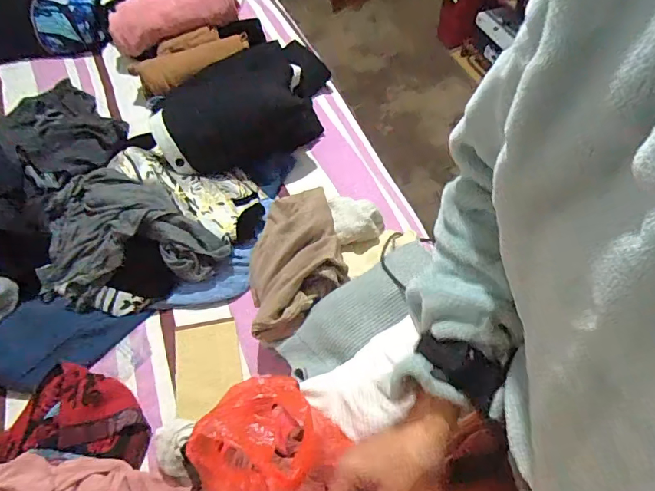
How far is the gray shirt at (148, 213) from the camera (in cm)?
79.8
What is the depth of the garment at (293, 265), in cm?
74.3
